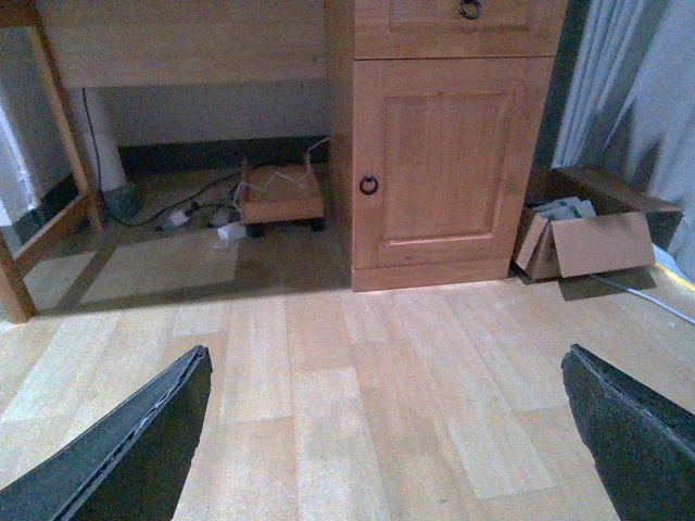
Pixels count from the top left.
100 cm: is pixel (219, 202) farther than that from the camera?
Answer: yep
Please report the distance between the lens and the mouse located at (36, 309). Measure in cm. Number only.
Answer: mouse not found
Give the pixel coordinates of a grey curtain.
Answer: (641, 99)
